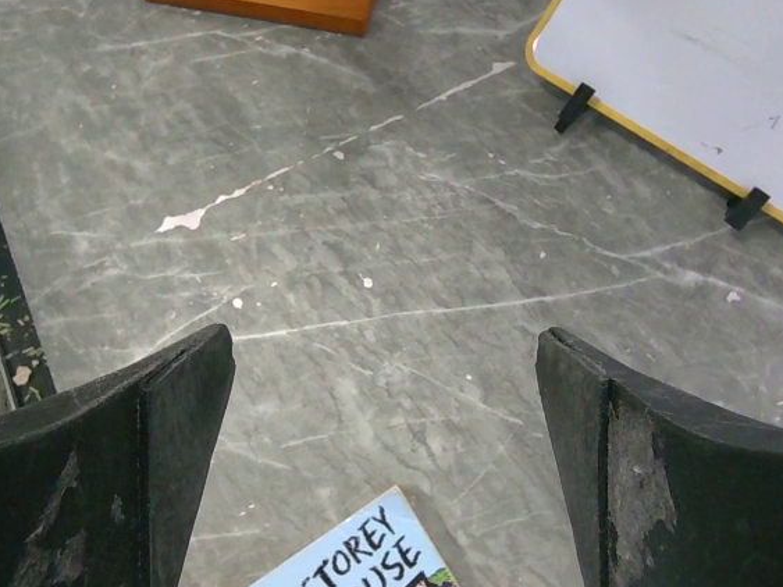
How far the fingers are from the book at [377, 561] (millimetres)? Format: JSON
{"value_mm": 220}

